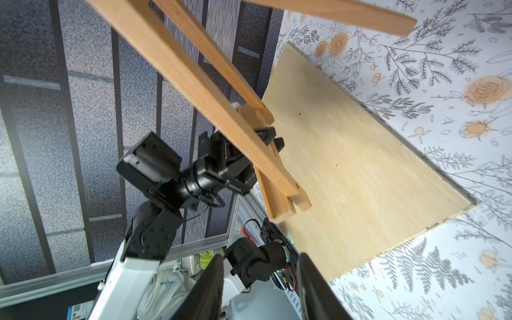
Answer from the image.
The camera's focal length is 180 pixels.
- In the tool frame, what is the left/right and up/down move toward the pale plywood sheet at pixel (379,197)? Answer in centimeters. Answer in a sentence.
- The sideways and vertical offset from the gripper's axis to the pale plywood sheet at pixel (379,197) is 18.5 cm to the right and 8.2 cm down.
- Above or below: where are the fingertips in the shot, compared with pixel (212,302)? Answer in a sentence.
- In the shot, the fingertips are above pixel (212,302).
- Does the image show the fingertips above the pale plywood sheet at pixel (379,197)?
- No.
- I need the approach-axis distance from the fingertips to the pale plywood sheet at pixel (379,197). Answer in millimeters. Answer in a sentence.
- Ignoring sideways offset, the pale plywood sheet at pixel (379,197) is ahead of the fingertips along the tool axis by 164 mm.
